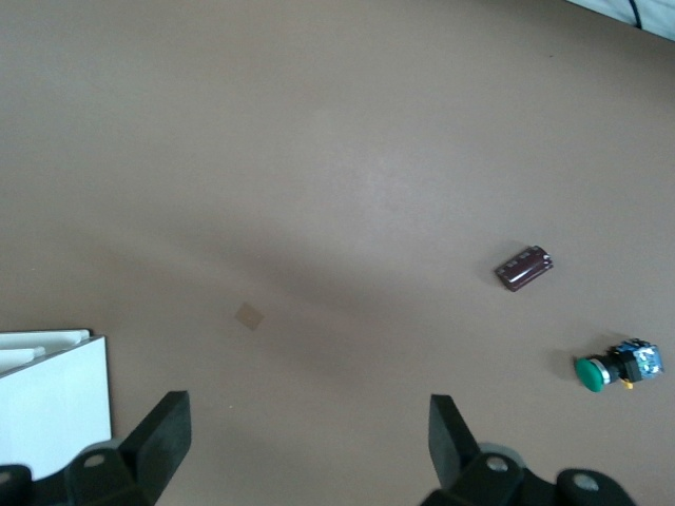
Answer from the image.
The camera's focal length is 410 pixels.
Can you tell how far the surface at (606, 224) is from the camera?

Estimated at 0.454 metres.

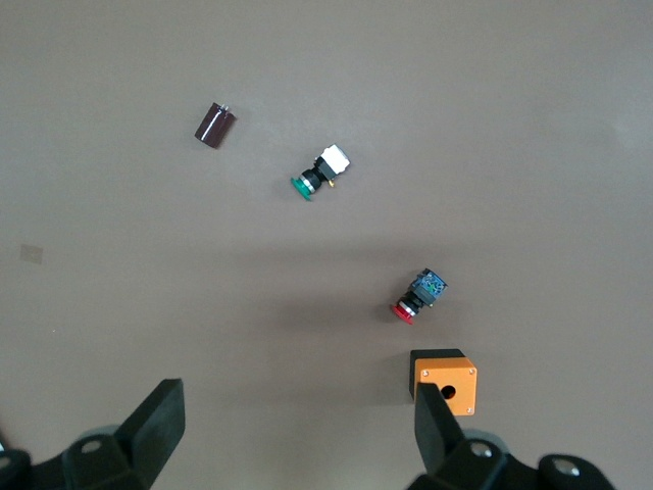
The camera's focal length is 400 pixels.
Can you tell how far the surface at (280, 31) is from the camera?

Estimated at 0.512 metres.

